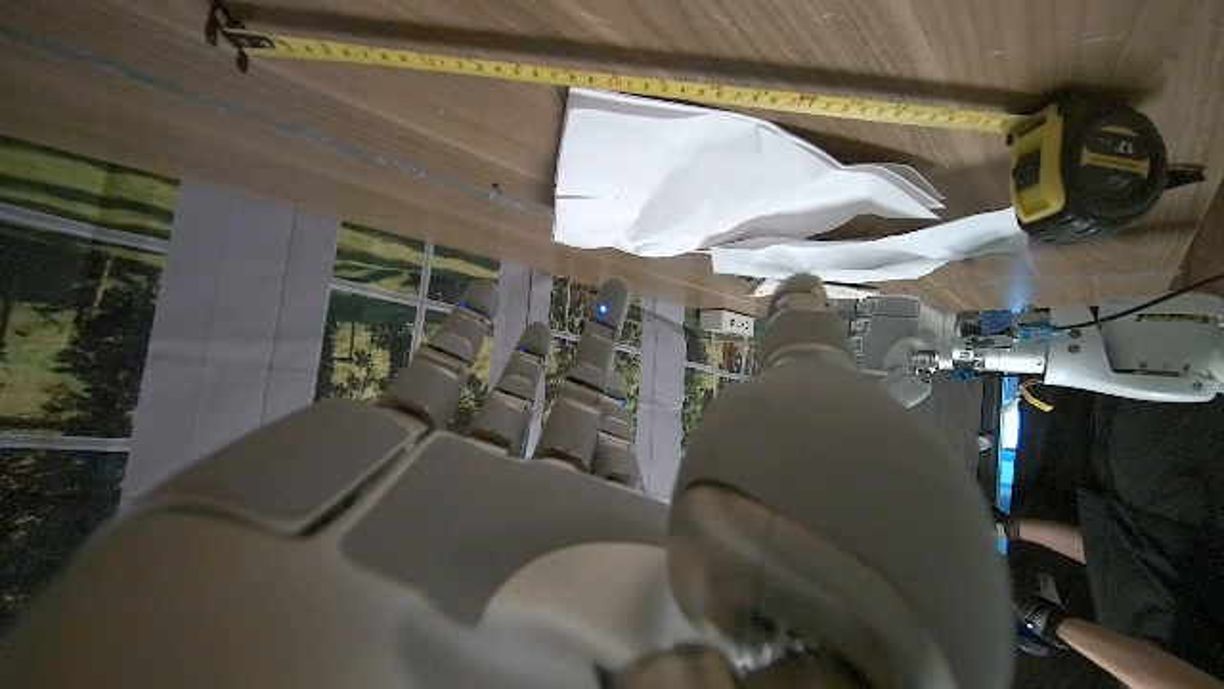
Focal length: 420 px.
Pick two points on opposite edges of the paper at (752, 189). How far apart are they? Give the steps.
Actual size ≈ 27.3 cm
Opposite edges: (560, 166), (932, 212)
Apparent size = √((932 − 560)² + (212 − 166)²) = 375 px
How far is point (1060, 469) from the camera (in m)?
1.504
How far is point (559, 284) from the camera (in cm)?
80.4
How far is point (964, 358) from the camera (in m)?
0.468
